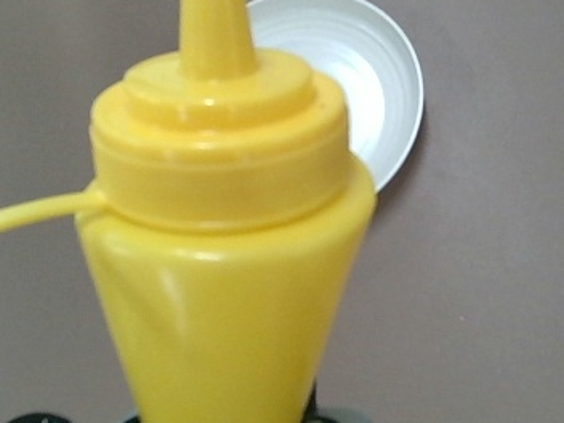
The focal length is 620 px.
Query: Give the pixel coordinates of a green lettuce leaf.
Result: I don't see a green lettuce leaf.
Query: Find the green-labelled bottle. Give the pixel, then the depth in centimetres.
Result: This image doesn't seem to have a green-labelled bottle in it.
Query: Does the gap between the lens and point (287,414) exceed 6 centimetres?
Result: yes
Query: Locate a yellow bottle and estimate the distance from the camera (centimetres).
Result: (221,253), 7.9 centimetres
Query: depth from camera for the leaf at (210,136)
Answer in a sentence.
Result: I can't spot any leaf.
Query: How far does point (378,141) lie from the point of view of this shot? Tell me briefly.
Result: Depth: 44.5 centimetres.
